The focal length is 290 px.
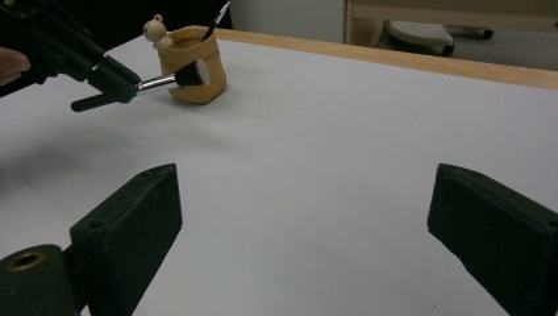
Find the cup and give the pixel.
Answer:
[203, 90]

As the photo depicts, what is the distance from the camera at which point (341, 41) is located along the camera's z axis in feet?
4.892

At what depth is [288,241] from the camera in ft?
0.718

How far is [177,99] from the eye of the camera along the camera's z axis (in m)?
0.401

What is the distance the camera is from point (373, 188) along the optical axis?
0.812 ft

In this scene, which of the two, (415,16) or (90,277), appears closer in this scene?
(90,277)

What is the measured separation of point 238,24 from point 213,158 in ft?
5.052

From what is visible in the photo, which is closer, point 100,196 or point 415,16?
point 100,196

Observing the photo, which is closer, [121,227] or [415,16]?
[121,227]

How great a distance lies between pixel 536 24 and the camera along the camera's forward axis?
108.0 cm

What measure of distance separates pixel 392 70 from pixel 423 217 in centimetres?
24.6

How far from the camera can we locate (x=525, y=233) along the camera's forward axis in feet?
0.209

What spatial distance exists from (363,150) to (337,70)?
0.176m

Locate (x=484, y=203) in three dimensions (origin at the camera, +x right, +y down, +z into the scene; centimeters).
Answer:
(5.4, 1.2, 7.4)

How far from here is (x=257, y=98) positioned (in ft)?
1.248

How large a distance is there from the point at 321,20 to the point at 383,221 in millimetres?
1452

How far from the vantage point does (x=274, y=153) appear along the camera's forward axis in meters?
0.296

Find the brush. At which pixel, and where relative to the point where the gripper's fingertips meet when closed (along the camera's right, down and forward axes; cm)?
[178,78], offset (-10.8, -8.5, 17.0)

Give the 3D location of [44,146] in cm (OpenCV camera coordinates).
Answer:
(-28.9, -1.3, 35.0)
